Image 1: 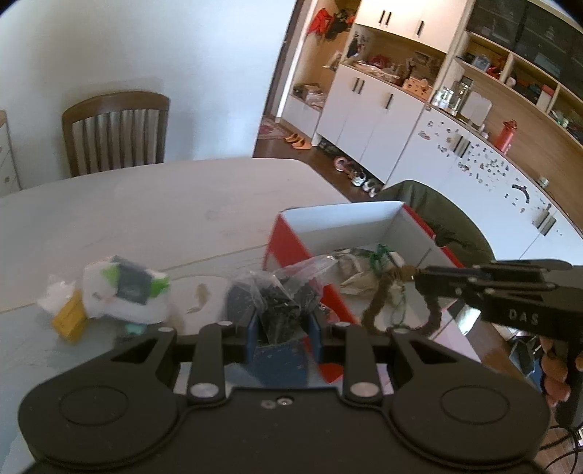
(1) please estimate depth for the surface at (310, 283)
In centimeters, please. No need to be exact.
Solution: about 14 cm
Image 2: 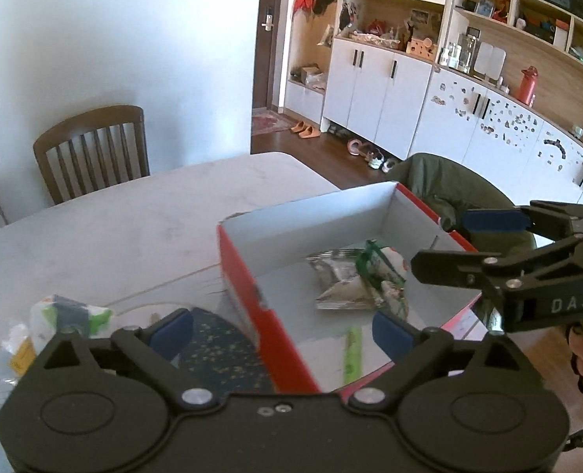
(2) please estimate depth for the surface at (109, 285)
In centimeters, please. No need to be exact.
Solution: about 35 cm
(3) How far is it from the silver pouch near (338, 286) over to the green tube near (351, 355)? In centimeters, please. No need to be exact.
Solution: about 9 cm
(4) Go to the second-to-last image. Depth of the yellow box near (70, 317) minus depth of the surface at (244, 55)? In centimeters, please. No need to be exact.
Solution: about -80 cm
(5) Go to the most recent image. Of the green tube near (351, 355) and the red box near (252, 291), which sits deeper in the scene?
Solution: the green tube
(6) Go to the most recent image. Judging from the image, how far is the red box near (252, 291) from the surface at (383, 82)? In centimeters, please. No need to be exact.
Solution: about 218 cm
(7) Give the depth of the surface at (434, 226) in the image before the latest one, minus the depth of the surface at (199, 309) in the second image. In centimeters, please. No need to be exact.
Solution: 46 cm
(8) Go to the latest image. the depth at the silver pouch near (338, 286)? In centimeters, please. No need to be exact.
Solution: about 35 cm
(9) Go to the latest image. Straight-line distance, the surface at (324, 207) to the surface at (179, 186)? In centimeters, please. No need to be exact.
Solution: about 31 cm
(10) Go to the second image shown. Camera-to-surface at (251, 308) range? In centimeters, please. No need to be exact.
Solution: about 28 cm
